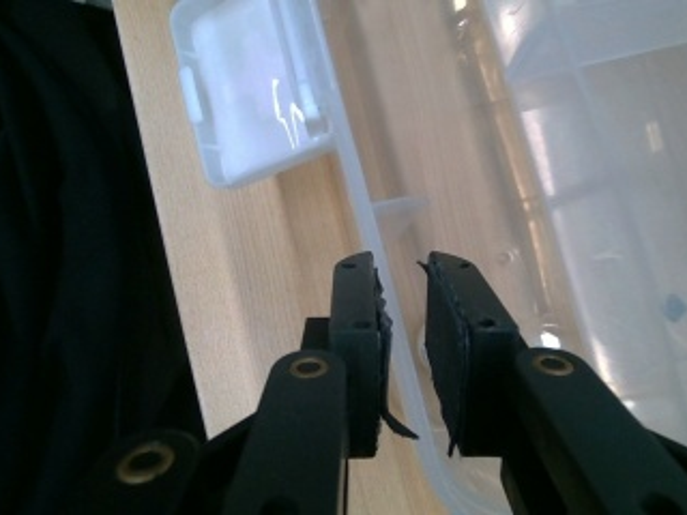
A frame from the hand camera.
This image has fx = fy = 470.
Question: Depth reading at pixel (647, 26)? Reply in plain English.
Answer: The camera is separated from pixel (647, 26) by 24.2 centimeters.

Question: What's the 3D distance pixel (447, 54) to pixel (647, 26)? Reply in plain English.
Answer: Going straight from pixel (447, 54) to pixel (647, 26) covers 11.1 centimeters.

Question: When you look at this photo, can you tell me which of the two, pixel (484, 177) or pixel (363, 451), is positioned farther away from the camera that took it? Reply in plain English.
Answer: In this photo, of pixel (484, 177) and pixel (363, 451), the more distant one is pixel (484, 177).

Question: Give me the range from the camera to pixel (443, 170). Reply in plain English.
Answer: Pixel (443, 170) is at a depth of 23.0 centimeters.

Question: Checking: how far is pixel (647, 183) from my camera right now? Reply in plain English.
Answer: Along the camera's viewing axis, pixel (647, 183) is 23.2 centimeters out.

